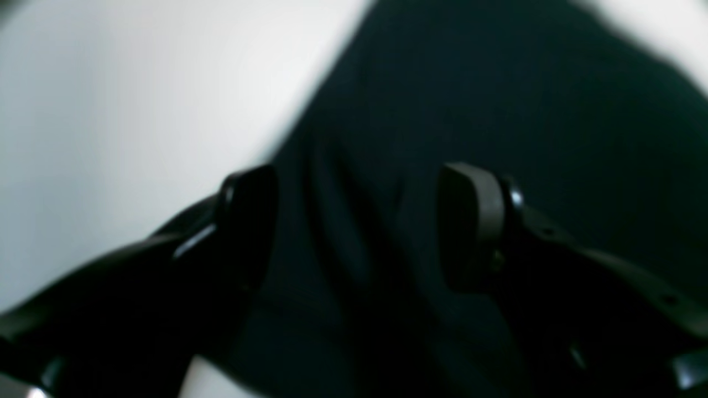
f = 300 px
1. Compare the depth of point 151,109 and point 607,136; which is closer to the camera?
point 151,109
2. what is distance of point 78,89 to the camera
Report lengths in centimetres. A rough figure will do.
16
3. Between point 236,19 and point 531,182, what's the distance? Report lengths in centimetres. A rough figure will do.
22
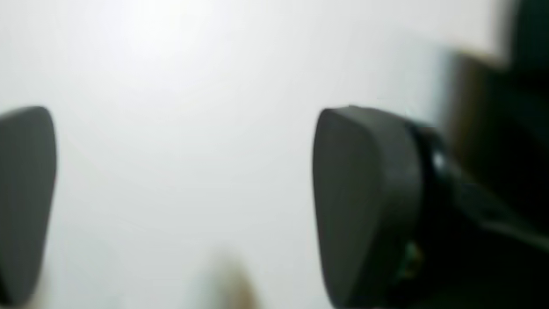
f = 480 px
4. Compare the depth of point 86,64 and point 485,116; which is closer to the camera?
point 86,64
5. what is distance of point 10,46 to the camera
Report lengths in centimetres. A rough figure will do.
16
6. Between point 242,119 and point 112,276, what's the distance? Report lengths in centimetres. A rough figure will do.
8
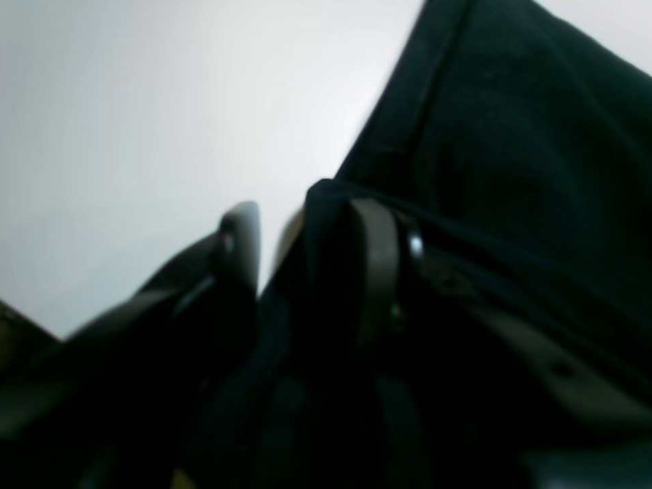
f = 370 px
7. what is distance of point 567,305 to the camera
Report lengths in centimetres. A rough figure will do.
14
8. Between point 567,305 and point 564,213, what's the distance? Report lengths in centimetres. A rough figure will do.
3
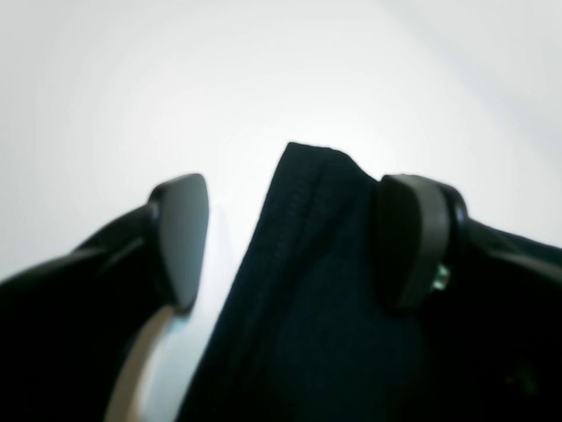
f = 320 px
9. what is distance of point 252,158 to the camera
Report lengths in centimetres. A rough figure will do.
14
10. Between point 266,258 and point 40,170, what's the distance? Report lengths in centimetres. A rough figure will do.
11
